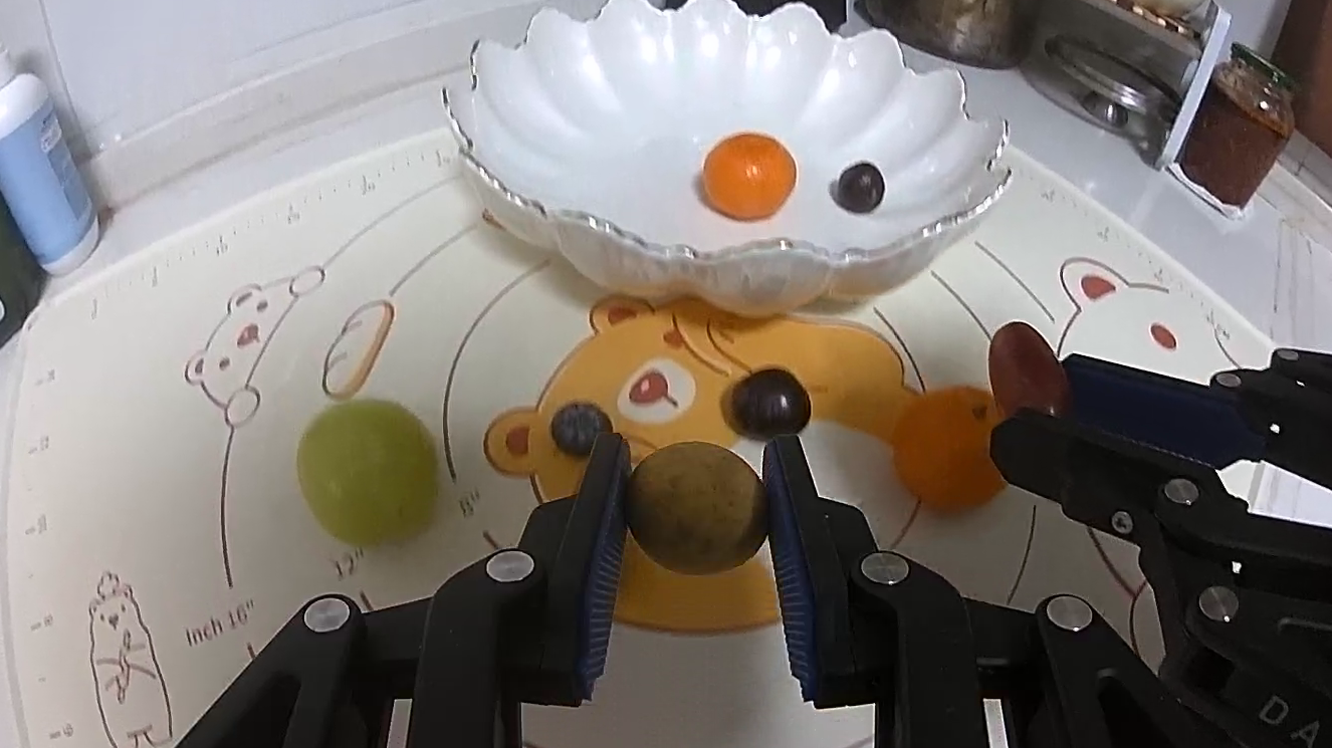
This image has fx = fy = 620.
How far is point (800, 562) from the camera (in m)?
0.083
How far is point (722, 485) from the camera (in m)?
0.105
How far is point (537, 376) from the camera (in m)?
0.239
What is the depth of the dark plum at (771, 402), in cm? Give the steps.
True size ≈ 3.0 cm
Endpoints: (726, 414), (807, 394)
Apparent size = √((807 - 726)² + (414 - 394)²) = 83 px
Distance from the camera = focal length · true size / apparent size = 620 · 3.0 / 83 = 22.4 cm
